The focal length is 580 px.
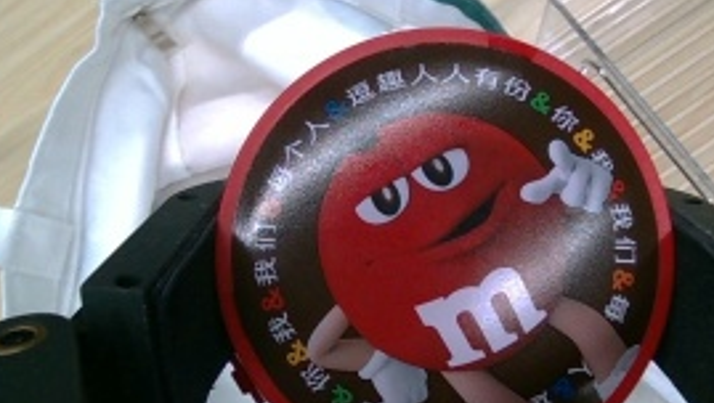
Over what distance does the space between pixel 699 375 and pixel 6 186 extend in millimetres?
378

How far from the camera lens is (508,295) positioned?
78 mm

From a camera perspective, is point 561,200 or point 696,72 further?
point 696,72

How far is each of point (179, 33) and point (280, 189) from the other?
259mm

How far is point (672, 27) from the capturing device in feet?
0.990

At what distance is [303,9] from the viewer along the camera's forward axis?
287mm

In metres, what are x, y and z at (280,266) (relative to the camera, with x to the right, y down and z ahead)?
(-0.011, 0.009, 0.081)

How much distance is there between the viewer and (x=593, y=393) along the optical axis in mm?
76

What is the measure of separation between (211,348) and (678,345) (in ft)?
0.224

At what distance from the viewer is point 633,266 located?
7.7 centimetres

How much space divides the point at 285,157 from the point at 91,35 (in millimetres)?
335

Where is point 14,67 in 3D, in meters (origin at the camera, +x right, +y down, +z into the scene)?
(-0.209, -0.082, 0.370)

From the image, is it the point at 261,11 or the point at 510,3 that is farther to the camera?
the point at 510,3

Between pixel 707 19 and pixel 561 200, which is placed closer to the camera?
pixel 561 200

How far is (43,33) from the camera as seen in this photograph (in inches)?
14.59

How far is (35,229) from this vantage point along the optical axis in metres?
0.246

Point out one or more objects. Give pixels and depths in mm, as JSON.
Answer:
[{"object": "round tin", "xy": [444, 253], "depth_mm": 79}]

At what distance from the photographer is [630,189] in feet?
0.255
